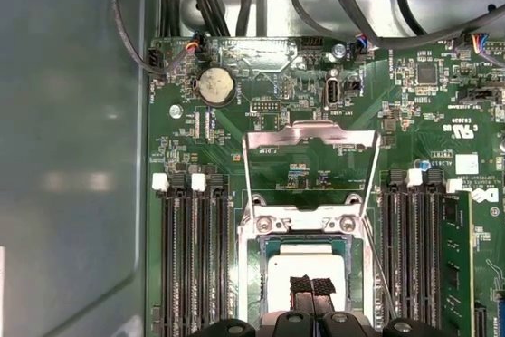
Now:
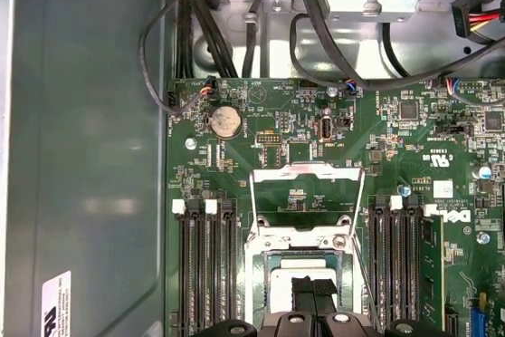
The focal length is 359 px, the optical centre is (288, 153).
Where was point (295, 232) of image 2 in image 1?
[296, 212]
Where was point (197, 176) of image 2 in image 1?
[183, 148]
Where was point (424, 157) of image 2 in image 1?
[444, 127]
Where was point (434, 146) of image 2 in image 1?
[456, 114]
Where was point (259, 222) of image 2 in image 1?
[254, 201]
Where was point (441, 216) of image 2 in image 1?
[468, 192]
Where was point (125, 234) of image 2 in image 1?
[91, 209]
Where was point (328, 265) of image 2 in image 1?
[334, 251]
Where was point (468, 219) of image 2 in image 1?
[495, 199]
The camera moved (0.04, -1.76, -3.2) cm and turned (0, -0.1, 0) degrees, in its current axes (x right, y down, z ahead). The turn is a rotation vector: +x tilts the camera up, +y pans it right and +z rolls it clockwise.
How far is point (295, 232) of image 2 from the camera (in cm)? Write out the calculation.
Match in image 1: (296, 212)
Lens distortion: small
Without the rotation = (296, 212) rotated by (0, 0.1, 0) degrees = (297, 212)
Disparity in y = 212 - 232 = -20 px
Pixels from centre = 212 - 153 = 59 px
Depth = (focal length × move down - pixels from centre × move ahead) / disparity = (359 × (-1.76) - 59 × (-3.2)) / (-20) = (-631.84 - (-188.8)) / (-20) = -443.04 / (-20) = 22.2 cm
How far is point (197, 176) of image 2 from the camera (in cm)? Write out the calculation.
Match in image 1: (183, 148)
Lens distortion: small
Without the rotation = (183, 148) rotated by (0, 0.1, 0) degrees = (184, 148)
Disparity in y = 148 - 176 = -28 px
Pixels from centre = 148 - 153 = -5 px
Depth = (focal length × move down - pixels from centre × move ahead) / disparity = (359 × (-1.76) - (-5) × (-3.2)) / (-28) = (-631.84 - 16) / (-28) = -647.84 / (-28) = 23.1 cm
